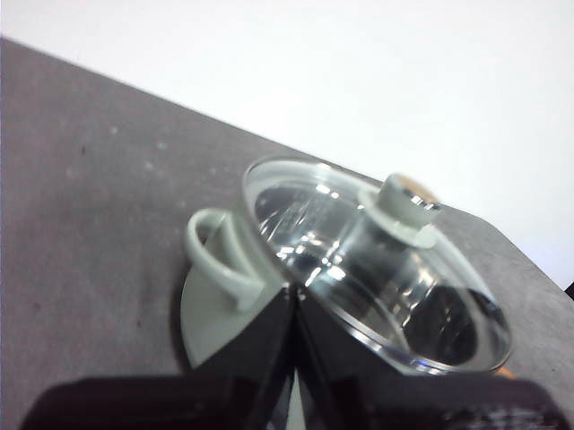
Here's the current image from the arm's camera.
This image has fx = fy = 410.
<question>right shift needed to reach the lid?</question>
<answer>Yes.</answer>
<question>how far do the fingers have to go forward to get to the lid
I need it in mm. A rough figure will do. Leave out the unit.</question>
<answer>275</answer>
